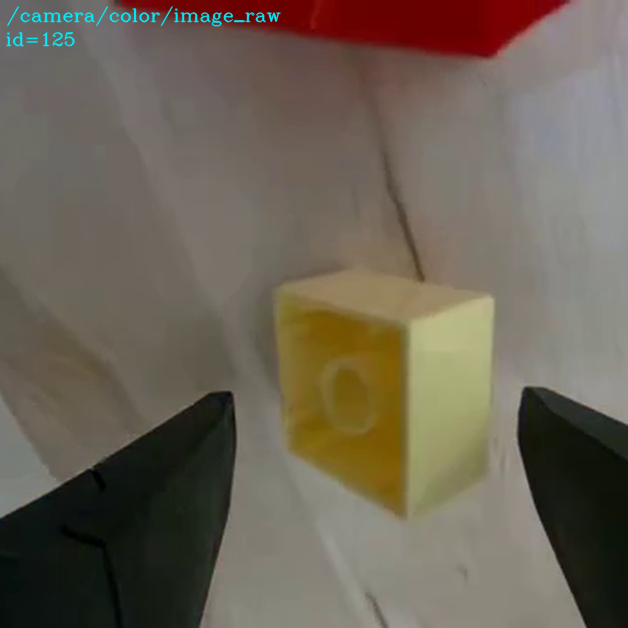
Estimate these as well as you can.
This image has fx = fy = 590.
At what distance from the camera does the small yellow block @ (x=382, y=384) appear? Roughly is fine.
The depth is 9 cm.
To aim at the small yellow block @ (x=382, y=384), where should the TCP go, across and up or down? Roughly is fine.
Jog 0 cm left and 2 cm up.
